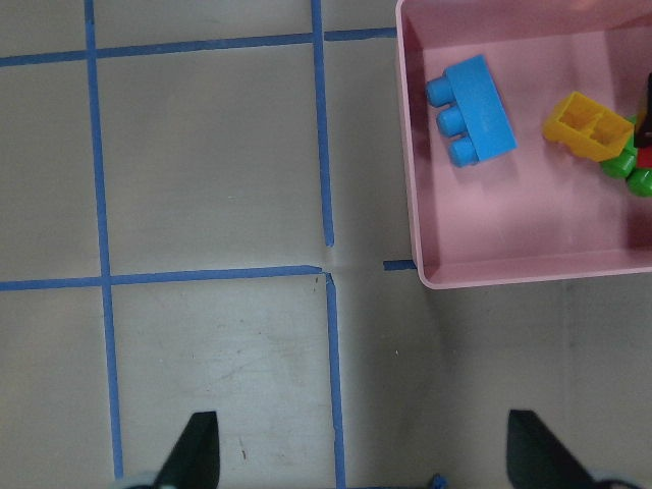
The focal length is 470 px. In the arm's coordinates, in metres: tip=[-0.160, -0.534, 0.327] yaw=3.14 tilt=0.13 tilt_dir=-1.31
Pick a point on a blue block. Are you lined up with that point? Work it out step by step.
Blue block: pixel (476, 117)
Spot straight below the gripper: (354, 304)
Gap right in the picture ≈ 0.119 m
Gap up in the picture ≈ 0.179 m
Picture right, in the arm's axes = (cos(yaw), sin(yaw)) = (cos(3.14), sin(3.14)) = (-1.000, 0.002)
Picture up, in the arm's axes = (-sin(yaw), cos(yaw)) = (-0.002, -1.000)
Move = gap right · picture right + gap up · picture up = 0.119 · (-1.000, 0.002) + 0.179 · (-0.002, -1.000) = (-0.119, -0.179) m
Goal = tip + move = (-0.160, -0.534) + (-0.119, -0.179) = (-0.279, -0.713) m
Distance to move = √((-0.119)² + (-0.179)²) = 0.215 m
Lined up (within 0.02 m)? 0.215 ≥ 0.02, so no
